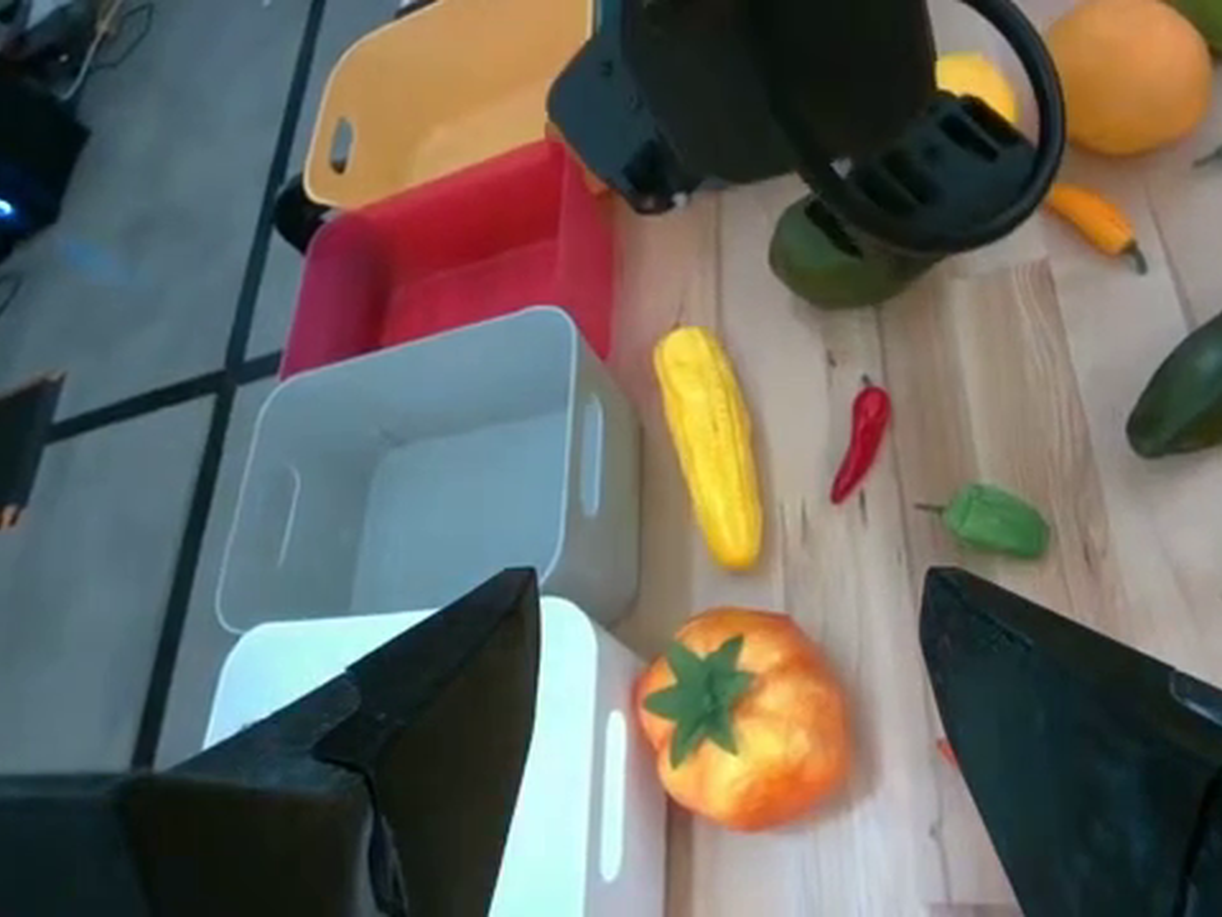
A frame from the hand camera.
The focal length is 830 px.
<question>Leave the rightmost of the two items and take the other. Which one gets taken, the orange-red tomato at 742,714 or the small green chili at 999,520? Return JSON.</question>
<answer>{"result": "the orange-red tomato"}</answer>
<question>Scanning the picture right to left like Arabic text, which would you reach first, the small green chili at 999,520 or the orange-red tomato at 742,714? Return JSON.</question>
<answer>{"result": "the small green chili"}</answer>
